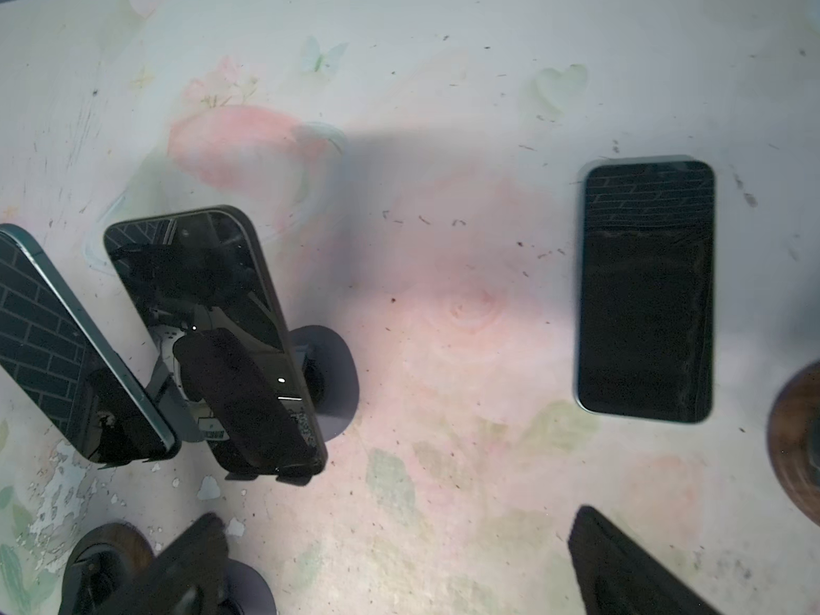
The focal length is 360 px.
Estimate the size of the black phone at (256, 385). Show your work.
Actual size ≈ 14.7 cm
Opposite edges: (167, 215), (305, 479)
Size in the image = √((305 - 167)² + (479 - 215)²) = 298 px
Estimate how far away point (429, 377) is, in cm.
24.8
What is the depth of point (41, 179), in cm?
37.7
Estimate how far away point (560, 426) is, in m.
0.224
